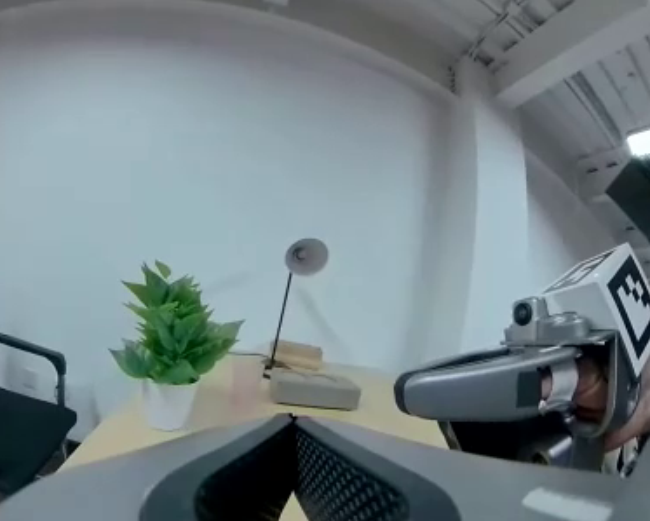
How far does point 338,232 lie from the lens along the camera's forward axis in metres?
1.297

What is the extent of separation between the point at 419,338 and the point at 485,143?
1.222 meters

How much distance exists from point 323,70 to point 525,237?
153.7 cm

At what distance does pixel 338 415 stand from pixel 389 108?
160.8cm

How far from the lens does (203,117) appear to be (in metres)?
1.111

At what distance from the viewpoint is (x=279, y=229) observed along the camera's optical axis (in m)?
1.193

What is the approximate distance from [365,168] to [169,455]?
4.786ft

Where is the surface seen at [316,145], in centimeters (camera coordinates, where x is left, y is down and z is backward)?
(3.5, -58.2, -129.7)

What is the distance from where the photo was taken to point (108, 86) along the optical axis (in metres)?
0.956

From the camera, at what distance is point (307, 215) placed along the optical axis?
1.248 meters

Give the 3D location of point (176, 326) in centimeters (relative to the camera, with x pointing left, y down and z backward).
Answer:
(23.0, 10.0, -35.9)

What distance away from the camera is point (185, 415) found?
36.6 cm

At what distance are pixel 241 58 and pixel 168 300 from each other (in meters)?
1.426

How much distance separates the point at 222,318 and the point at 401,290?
0.924m

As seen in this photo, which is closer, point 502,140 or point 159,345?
point 159,345

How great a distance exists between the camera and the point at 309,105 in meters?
1.308

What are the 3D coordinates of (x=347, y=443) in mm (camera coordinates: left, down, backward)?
(-10, 64, -80)

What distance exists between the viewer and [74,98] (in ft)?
2.901

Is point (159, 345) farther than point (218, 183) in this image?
No

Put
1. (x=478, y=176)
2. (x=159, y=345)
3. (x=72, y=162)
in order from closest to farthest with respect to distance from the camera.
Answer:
(x=159, y=345), (x=72, y=162), (x=478, y=176)

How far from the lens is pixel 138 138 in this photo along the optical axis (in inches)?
39.24

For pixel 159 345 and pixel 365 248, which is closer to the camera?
pixel 159 345

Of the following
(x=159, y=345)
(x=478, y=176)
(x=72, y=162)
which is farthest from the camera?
(x=478, y=176)
